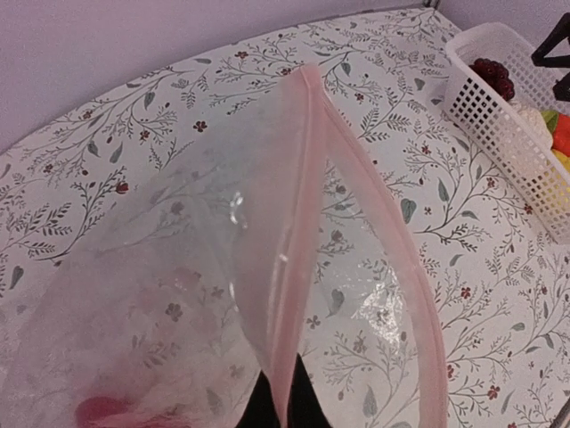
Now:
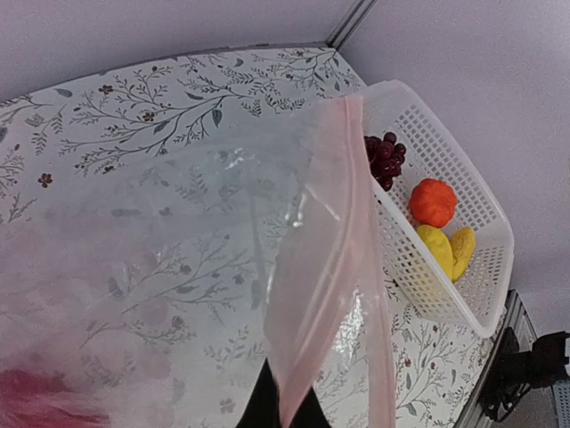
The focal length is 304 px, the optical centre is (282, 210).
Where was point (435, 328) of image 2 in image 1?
[566, 259]
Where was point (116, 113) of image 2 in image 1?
[256, 71]
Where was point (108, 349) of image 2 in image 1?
[270, 263]
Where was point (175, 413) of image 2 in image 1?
[333, 324]
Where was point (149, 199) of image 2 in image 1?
[300, 134]
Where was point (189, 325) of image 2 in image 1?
[347, 238]
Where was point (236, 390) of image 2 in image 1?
[391, 301]
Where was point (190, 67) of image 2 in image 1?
[311, 32]
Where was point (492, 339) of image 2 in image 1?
out of view
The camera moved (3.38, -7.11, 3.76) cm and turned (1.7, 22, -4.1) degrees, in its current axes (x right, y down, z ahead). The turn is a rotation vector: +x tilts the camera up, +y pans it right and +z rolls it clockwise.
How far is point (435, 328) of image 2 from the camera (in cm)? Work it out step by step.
Same point in image 1: (566, 259)
Lens distortion: too large to triangulate
Estimated depth ≈ 39.7 cm
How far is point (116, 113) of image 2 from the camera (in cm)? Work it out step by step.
Same point in image 1: (256, 71)
Lens distortion: too large to triangulate
Estimated depth ≈ 32.1 cm
